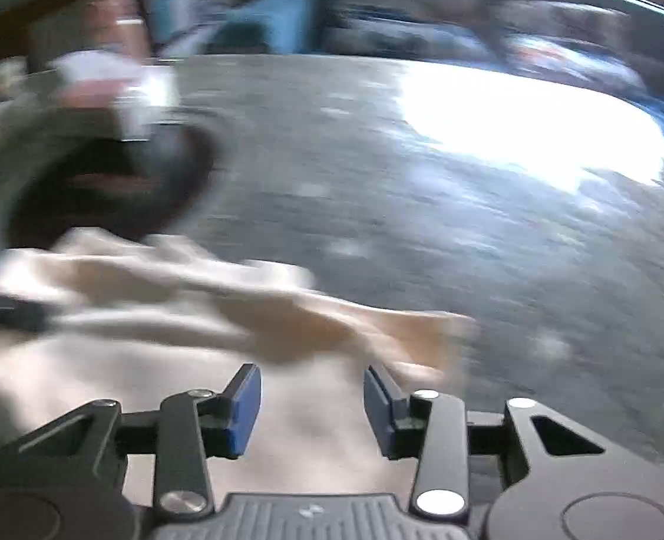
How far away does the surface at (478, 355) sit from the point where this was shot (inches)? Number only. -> 9.3
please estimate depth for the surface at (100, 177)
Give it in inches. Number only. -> 15.3
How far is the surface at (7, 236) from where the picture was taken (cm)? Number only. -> 33.4
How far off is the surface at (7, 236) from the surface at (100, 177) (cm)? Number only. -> 11.2
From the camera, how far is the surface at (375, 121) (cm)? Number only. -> 43.0
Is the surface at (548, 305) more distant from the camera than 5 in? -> Yep
